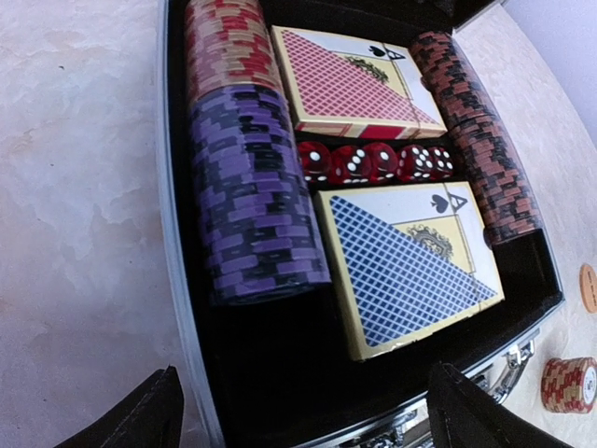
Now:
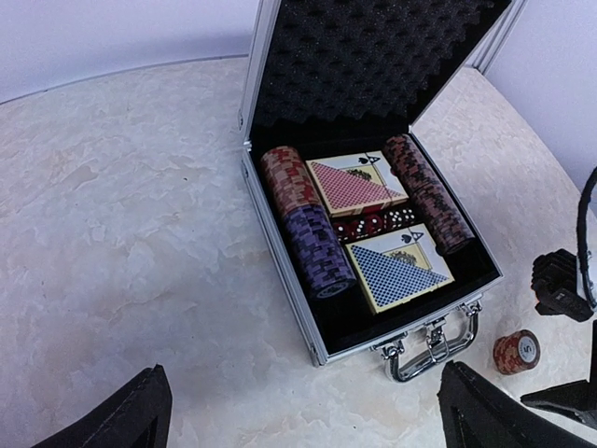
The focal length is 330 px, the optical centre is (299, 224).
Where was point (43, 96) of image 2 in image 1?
out of view
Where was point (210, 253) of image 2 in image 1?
[77, 214]
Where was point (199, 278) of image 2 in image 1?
[52, 271]
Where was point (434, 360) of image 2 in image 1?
hidden
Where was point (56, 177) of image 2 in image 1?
out of view
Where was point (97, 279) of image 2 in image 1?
out of view
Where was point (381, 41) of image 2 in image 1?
out of view
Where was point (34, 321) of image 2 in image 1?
out of view
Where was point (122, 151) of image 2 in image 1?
out of view
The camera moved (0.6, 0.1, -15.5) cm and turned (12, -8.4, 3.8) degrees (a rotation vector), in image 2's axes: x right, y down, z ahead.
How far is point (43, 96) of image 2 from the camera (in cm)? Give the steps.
Match in image 1: out of view, so can't triangulate
Estimated depth ≈ 34.1 cm
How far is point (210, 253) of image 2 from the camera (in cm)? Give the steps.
Match in image 1: (77, 214)
Lens distortion: too large to triangulate
Estimated depth ≈ 27.6 cm
